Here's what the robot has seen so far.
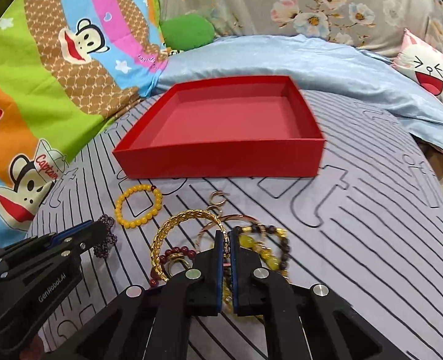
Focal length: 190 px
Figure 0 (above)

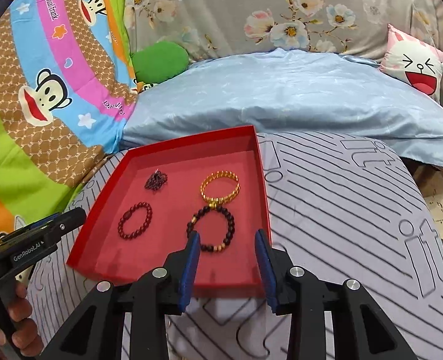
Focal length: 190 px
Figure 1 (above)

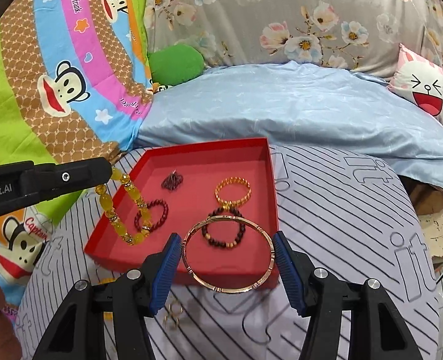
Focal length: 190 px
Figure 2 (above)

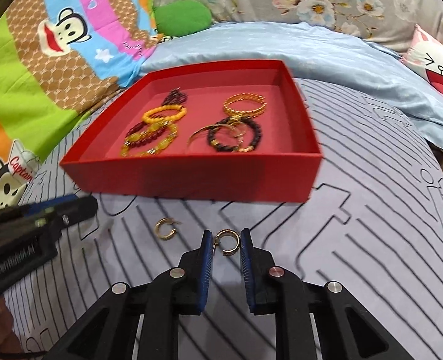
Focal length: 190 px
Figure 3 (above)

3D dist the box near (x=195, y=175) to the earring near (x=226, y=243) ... 2.1 in.
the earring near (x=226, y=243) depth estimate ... 5.1 in.
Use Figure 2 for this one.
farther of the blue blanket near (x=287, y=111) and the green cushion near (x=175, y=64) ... The green cushion.
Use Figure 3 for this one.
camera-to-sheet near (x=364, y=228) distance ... 4.6 in.
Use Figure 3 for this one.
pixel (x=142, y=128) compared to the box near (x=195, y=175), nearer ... The box near (x=195, y=175).
